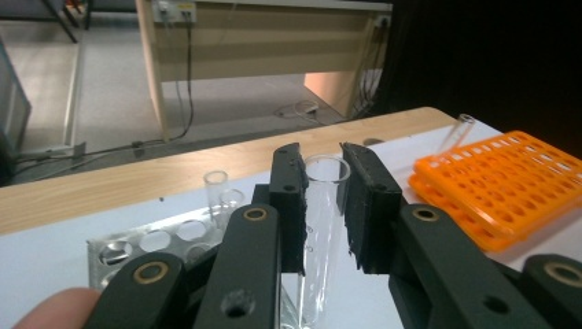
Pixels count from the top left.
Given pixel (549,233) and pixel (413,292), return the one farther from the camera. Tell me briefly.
Out of pixel (549,233) and pixel (413,292), the one further from the camera is pixel (549,233).

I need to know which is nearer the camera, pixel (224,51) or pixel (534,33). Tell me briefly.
Of pixel (534,33) and pixel (224,51), the one nearer the lens is pixel (534,33).

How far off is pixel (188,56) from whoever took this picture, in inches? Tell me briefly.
The camera is separated from pixel (188,56) by 53.5 in.

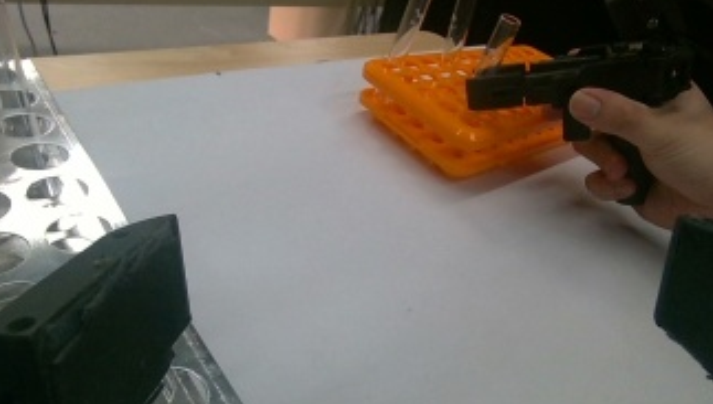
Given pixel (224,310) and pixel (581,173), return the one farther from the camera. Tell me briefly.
Out of pixel (224,310) and pixel (581,173), the one further from the camera is pixel (581,173).

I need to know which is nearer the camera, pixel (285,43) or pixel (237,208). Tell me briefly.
Of pixel (237,208) and pixel (285,43), the one nearer the lens is pixel (237,208).

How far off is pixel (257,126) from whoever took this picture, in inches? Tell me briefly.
The camera is separated from pixel (257,126) by 14.8 in.

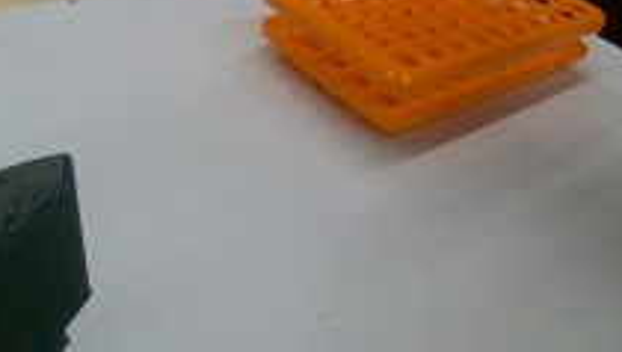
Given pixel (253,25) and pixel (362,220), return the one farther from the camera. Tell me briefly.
Out of pixel (253,25) and pixel (362,220), the one further from the camera is pixel (253,25).

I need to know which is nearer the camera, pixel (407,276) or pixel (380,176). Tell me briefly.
Of pixel (380,176) and pixel (407,276), the one nearer the lens is pixel (407,276).

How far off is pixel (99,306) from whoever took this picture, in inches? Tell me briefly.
The camera is separated from pixel (99,306) by 9.7 in.

